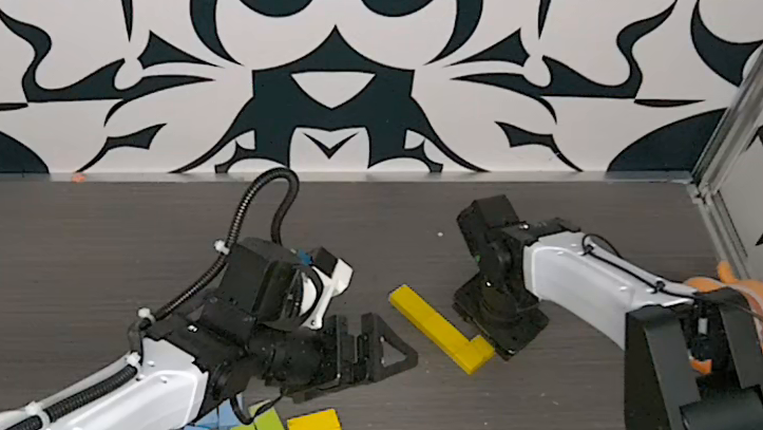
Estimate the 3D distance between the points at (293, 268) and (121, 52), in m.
0.548
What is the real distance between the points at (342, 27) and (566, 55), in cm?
31.8
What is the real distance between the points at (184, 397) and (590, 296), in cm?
35.7
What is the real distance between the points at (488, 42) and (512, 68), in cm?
6.1
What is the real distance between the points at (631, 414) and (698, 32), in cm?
68.2
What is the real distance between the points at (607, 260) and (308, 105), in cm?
57.1
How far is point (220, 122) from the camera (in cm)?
119.5
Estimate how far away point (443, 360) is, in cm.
103.3
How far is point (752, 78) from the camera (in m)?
1.119
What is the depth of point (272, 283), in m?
0.700
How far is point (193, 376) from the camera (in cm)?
61.2
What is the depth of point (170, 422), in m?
0.607
